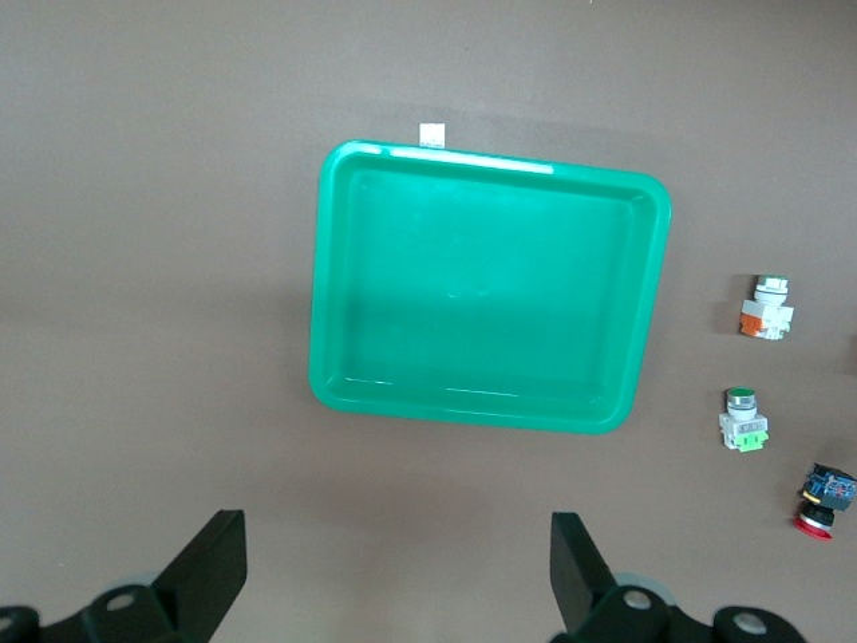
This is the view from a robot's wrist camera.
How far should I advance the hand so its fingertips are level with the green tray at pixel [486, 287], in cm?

For the fingertips to be even with the green tray at pixel [486, 287], the arm must advance 37.4 cm.

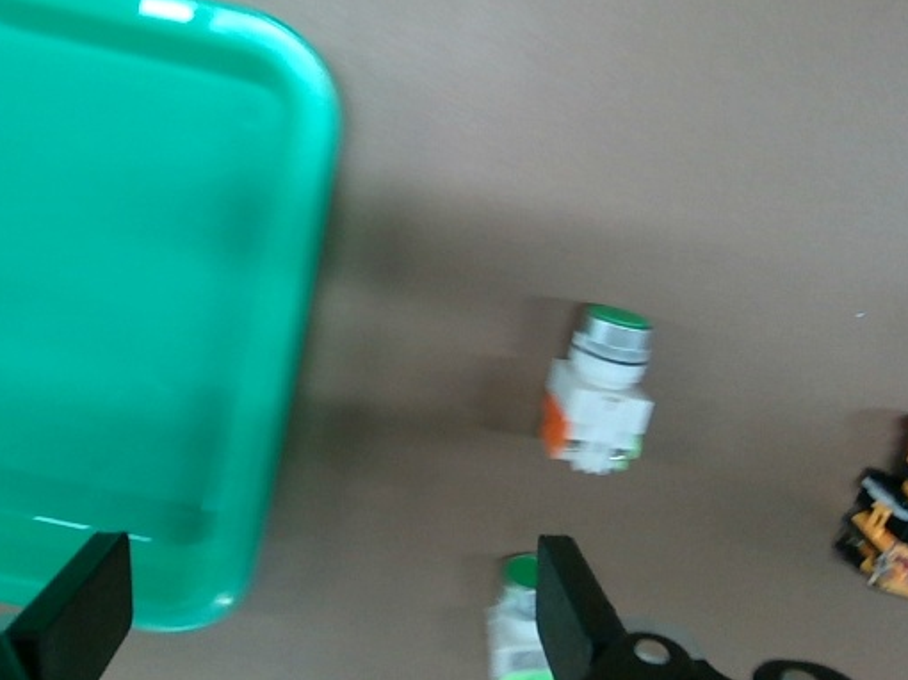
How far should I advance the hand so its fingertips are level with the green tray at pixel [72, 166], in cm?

For the fingertips to be even with the green tray at pixel [72, 166], the arm must advance 12.8 cm.

